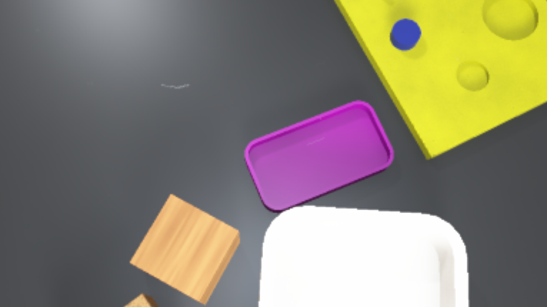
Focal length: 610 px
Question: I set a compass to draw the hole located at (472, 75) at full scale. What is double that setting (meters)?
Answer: 0.02

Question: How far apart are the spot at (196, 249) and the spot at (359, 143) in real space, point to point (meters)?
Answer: 0.13

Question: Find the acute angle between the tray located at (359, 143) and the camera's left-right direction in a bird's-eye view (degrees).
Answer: 23

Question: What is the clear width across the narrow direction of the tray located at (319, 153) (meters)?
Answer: 0.04

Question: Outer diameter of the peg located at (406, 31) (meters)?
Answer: 0.02

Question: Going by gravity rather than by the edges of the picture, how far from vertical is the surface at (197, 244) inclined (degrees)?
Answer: 90

